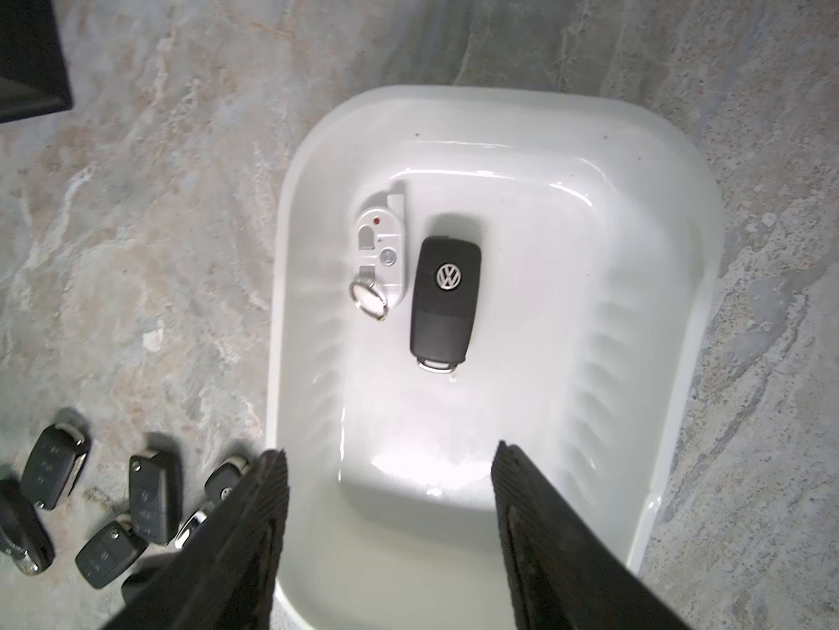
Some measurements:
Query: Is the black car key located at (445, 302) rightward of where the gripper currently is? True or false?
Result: true
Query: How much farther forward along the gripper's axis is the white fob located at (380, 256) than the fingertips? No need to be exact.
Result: About 13 cm along the axis.
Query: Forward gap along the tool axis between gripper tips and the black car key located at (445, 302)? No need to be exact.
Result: 11 cm in the pointing direction.
